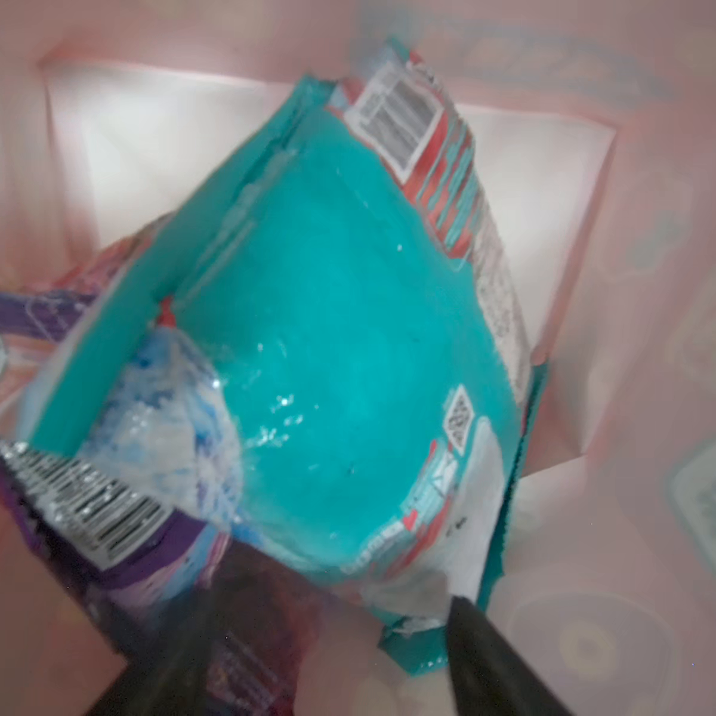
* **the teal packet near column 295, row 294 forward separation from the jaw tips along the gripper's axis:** 0.8 cm
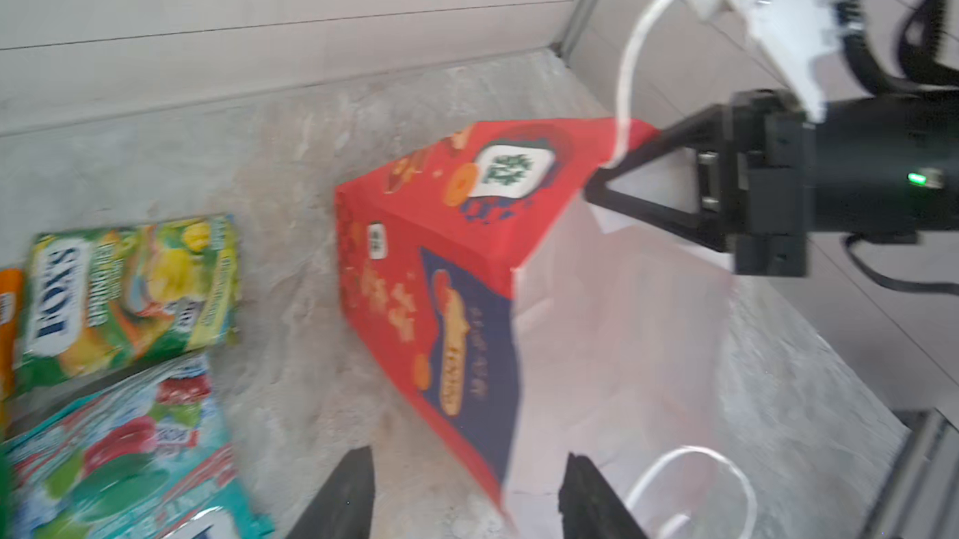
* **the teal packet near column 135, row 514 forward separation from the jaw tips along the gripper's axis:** 10.5 cm
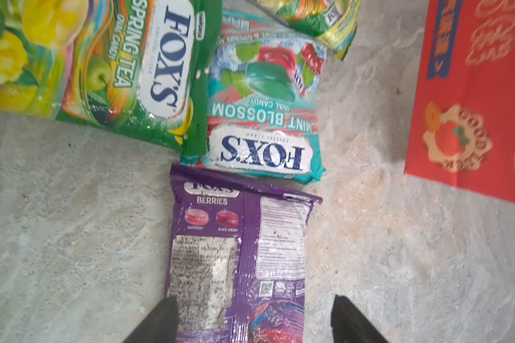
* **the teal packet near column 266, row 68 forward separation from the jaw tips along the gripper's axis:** 15.8 cm
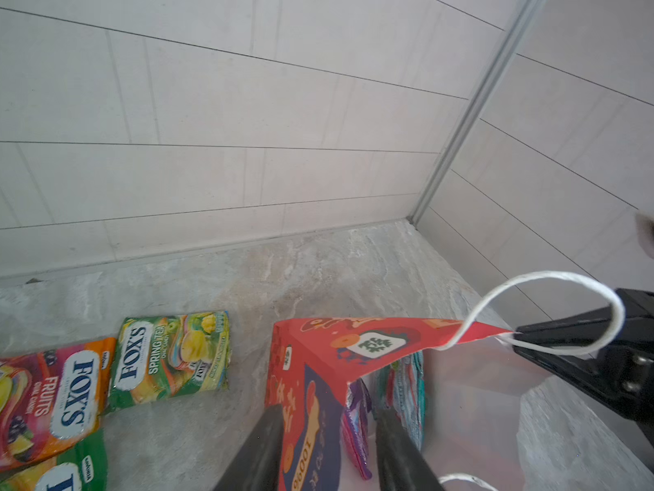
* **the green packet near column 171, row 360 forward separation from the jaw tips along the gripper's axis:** 20.4 cm
